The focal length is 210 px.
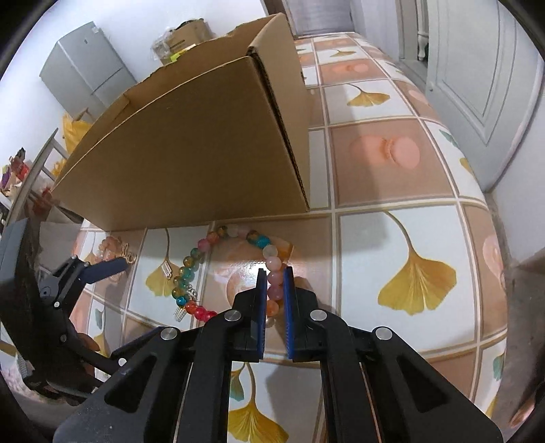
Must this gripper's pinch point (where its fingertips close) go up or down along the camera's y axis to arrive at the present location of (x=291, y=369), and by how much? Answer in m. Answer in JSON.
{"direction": "down", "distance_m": 0.052}

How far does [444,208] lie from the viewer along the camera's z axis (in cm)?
11.4

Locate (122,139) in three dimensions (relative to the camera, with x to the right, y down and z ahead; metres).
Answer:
(-0.084, -0.046, 0.082)

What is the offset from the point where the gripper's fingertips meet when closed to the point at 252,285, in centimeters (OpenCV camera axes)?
(-1.9, 0.5, 1.0)

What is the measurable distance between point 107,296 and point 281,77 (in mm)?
280

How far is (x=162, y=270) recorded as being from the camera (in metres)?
0.168

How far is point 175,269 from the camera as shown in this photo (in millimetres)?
165

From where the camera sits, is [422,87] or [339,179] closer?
[339,179]

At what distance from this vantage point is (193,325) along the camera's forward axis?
136 millimetres

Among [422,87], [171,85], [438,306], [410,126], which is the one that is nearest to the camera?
[438,306]

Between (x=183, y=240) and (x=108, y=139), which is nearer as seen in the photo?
(x=108, y=139)

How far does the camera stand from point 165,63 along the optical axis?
128.9 cm

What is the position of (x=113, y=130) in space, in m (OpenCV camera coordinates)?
(-0.086, -0.049, 0.076)

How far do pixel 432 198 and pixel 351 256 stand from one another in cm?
7.7

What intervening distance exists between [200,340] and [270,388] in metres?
0.074

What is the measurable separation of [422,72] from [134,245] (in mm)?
1703

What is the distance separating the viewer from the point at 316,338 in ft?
0.230

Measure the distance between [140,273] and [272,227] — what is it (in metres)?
0.147

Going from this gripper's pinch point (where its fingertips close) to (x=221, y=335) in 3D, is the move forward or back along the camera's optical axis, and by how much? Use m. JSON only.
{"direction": "back", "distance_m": 0.061}

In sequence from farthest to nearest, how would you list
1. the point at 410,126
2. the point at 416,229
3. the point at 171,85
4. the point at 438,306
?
the point at 171,85, the point at 410,126, the point at 416,229, the point at 438,306

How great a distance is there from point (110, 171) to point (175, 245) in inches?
3.65

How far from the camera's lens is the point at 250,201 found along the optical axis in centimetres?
14.1

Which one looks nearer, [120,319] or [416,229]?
[416,229]

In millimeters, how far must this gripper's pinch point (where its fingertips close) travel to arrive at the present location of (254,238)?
40

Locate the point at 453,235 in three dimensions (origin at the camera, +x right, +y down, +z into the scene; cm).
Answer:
(11.8, 0.8, 10.4)

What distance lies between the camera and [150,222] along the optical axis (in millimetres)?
187

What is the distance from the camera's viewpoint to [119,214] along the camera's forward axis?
0.172 metres
